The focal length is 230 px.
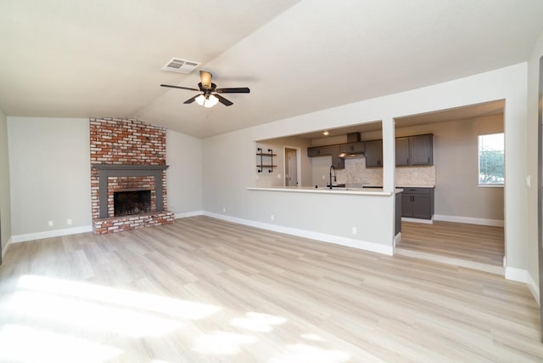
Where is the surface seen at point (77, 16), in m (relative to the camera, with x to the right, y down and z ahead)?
(-1.80, -1.53, 2.18)

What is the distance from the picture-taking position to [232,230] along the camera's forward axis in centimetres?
558

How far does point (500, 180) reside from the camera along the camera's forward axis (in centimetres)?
523

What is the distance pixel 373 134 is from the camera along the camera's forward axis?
6754 millimetres

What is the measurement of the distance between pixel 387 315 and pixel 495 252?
268 cm

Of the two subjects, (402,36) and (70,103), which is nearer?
(402,36)

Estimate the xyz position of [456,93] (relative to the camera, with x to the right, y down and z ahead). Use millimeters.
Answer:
(2428, -1144, 3062)

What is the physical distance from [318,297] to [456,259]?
226 centimetres

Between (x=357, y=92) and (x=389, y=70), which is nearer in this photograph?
(x=389, y=70)

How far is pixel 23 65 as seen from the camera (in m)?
2.90

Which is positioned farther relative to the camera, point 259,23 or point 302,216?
point 302,216

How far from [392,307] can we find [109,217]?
20.7 ft

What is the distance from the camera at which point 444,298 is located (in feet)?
7.92

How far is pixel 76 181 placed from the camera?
5.59 m

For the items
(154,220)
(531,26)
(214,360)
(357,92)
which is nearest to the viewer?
(214,360)

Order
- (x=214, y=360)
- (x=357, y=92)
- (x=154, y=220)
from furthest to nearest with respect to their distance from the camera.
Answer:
1. (x=154, y=220)
2. (x=357, y=92)
3. (x=214, y=360)

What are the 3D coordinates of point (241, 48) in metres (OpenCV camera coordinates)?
(-0.39, -1.69, 2.99)

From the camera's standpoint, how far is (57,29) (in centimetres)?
232

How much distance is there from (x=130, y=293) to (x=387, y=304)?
9.17 feet

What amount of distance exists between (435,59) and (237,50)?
7.76ft

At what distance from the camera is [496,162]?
208 inches

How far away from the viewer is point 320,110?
14.9 feet

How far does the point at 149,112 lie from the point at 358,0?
526cm
